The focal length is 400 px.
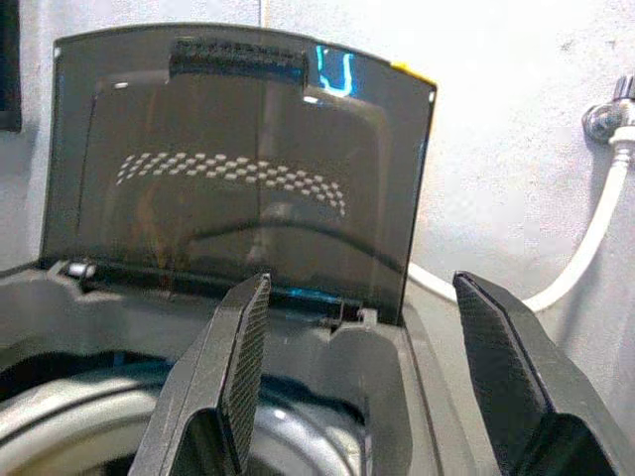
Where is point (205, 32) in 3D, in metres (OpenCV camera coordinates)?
(-0.124, -0.222, 0.441)

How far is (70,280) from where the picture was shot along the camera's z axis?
1.533 ft

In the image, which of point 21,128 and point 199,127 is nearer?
point 199,127

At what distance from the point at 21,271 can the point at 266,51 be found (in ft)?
1.233

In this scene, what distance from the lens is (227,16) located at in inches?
23.43

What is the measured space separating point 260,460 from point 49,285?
0.323 meters

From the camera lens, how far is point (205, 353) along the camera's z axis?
0.257ft

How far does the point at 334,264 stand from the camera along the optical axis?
0.470 meters

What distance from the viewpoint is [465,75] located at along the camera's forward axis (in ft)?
1.950

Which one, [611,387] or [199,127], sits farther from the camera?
[611,387]

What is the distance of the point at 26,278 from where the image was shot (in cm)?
44.7

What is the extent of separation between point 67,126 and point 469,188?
54.7cm

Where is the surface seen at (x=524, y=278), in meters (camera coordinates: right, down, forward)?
(0.316, 0.069, 0.614)

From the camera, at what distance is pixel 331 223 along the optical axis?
0.468 m

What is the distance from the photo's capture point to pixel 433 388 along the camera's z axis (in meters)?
0.317

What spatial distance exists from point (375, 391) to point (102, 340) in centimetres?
32.2

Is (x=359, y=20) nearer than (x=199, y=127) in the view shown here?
No

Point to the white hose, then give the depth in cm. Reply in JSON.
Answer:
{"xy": [585, 249], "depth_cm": 49.7}
